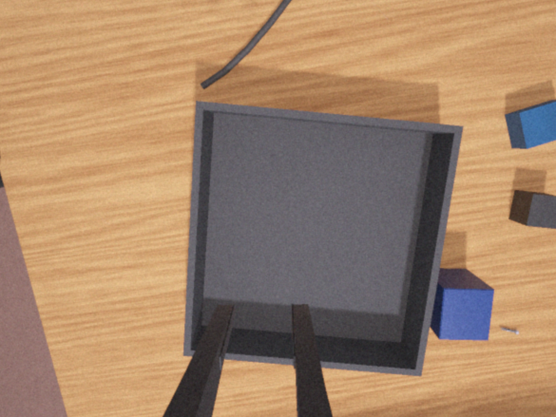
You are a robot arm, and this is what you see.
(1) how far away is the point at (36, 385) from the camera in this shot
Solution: 126.4 cm
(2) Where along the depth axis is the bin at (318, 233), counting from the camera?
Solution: 41.5 cm
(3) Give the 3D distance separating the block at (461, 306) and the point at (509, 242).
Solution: 10.6 cm
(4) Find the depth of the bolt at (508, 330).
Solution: 42.9 cm
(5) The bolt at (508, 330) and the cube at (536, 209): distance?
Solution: 14.4 cm
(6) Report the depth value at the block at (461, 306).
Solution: 36.6 cm
